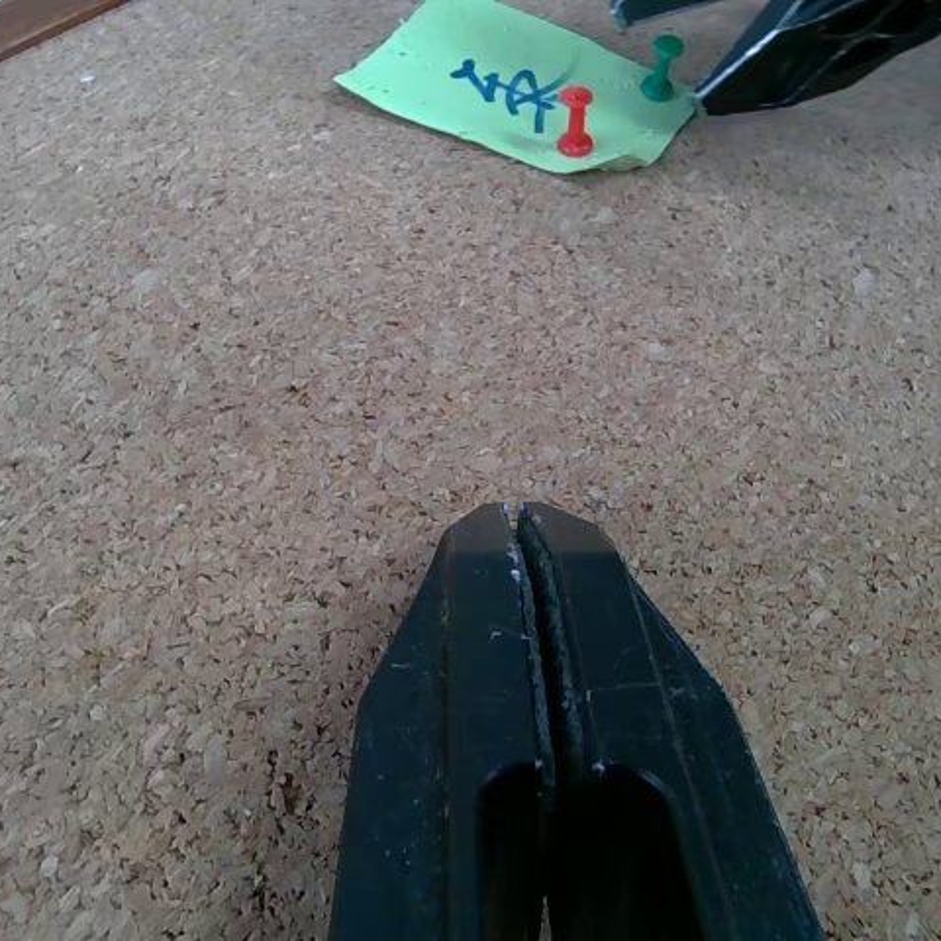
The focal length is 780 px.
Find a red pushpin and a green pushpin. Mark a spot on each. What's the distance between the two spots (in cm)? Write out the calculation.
Red pushpin: pixel (577, 122), depth ≈ 16.5 cm
Green pushpin: pixel (659, 67), depth ≈ 17.5 cm
Gap in the image plane ≈ 2.7 cm
Depth gap = 17.5 - 16.5 = 1.0 cm
Straight-line distance = √(gap in the image plane² + depth gap²) = √(2.7² + 1.0²) = 2.9 cm
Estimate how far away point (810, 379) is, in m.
0.128
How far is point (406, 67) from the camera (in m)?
0.179
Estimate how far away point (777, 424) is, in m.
0.122
